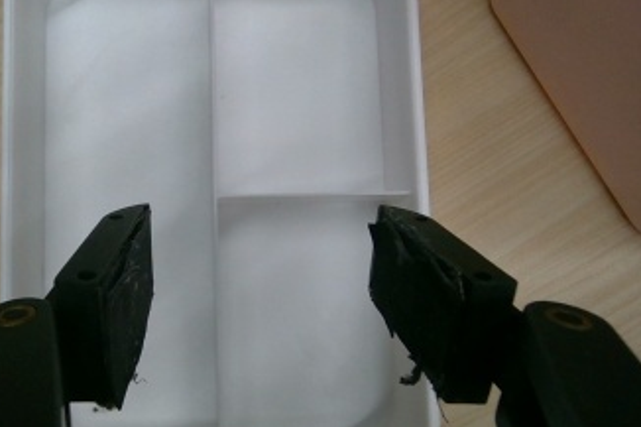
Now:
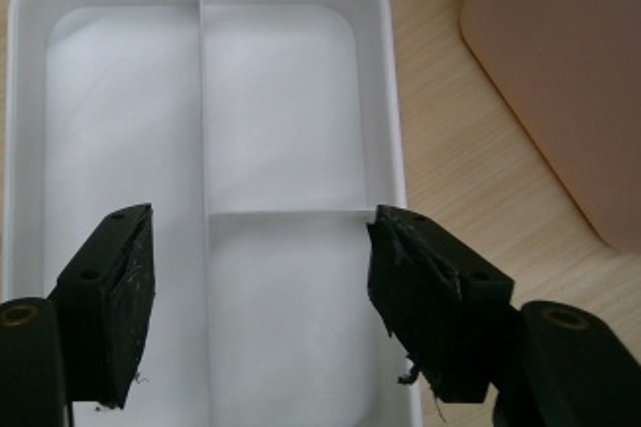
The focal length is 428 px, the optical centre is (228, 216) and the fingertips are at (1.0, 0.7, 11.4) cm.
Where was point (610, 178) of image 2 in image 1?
out of view
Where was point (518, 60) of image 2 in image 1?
[554, 32]
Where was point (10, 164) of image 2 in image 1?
[8, 148]
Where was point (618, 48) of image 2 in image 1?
out of view
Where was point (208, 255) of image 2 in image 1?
[217, 239]
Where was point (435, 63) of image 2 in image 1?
[461, 37]
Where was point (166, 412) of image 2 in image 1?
[171, 402]
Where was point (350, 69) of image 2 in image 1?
[370, 44]
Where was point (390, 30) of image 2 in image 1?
[415, 4]
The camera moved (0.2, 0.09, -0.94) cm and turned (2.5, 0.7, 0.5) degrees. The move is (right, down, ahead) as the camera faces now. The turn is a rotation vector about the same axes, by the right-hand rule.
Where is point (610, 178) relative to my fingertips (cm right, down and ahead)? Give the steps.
Same point in image 1: out of view, so can't triangulate
Depth ≈ 17.2 cm
Right of the camera ≈ 15.5 cm
Down from the camera ≈ -1.6 cm
From the fingertips = (right, down, depth) - fingertips = (15.5, -1.6, 17.2) - (1.0, 0.7, 11.4) = (14.5, -2.3, 5.8) cm
Would the fingertips close on that exact spot? no
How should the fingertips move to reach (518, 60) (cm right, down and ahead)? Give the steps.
Same point in image 1: (554, 32)
Lens distortion: small
Corrected for the turn = (554, 32) rotated by (-2.5, -0.7, -0.5) degrees = (539, 53)
Disparity in x = 539 - 518 = 21 px
Pixels from centre = 539 - 228 = 311 px
Depth = (focal length * move right - pixels from centre * move ahead) / disparity = (428 * 0.2 - 311 * (-0.94)) / 21 = (85.6 - (-292.34)) / 21 = 377.94 / 21 = 18.0 cm
Right of the camera ≈ 12.3 cm
Down from the camera ≈ -6.7 cm
From the fingertips = (right, down, depth) - fingertips = (12.3, -6.7, 18.0) - (1.0, 0.7, 11.4) = (11.3, -7.4, 6.6) cm
Would the fingertips close on that exact spot? no
